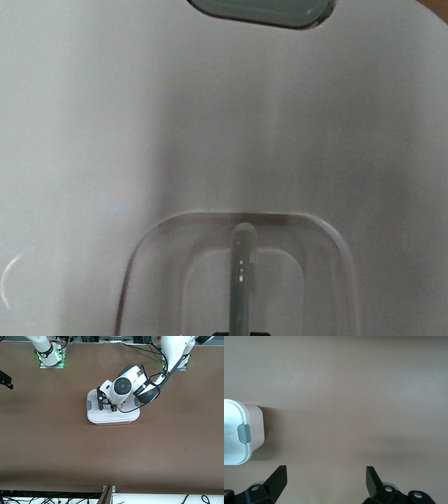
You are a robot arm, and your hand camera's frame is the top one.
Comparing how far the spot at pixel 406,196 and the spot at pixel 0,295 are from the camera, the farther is the spot at pixel 406,196.
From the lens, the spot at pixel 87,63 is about 0.178 metres away.
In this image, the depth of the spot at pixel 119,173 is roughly 0.181 metres.
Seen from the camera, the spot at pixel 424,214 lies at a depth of 0.195 metres.
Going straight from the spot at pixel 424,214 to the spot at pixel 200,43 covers 0.121 metres.
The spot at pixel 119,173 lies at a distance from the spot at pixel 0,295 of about 0.059 metres.
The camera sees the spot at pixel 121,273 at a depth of 0.179 metres.
